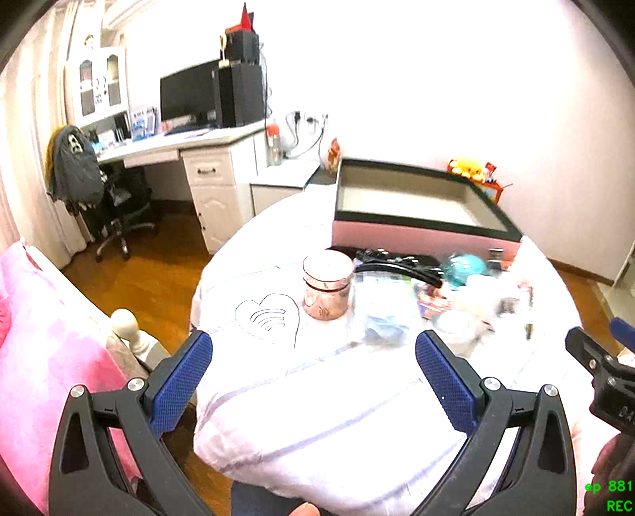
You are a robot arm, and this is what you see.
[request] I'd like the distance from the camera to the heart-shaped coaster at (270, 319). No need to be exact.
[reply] Approximately 0.23 metres.
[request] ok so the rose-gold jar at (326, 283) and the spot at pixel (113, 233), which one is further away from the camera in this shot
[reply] The spot at pixel (113, 233).
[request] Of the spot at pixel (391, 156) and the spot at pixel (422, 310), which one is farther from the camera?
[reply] The spot at pixel (391, 156).
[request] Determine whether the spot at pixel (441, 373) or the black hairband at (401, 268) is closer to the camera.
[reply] The spot at pixel (441, 373).
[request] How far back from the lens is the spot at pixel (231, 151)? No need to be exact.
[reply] Approximately 1.02 metres.
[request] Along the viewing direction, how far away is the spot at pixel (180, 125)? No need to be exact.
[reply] Approximately 1.41 metres.
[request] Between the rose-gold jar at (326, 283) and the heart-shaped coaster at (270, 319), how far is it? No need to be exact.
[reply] Approximately 0.07 metres.
